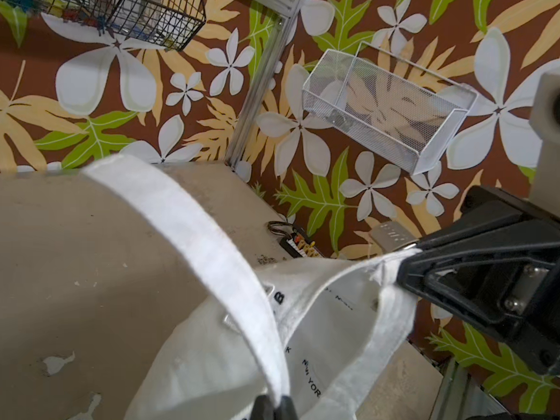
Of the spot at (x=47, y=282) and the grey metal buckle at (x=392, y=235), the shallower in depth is the grey metal buckle at (x=392, y=235).
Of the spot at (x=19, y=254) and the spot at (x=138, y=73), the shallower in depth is the spot at (x=19, y=254).
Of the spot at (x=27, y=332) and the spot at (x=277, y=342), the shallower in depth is the spot at (x=277, y=342).
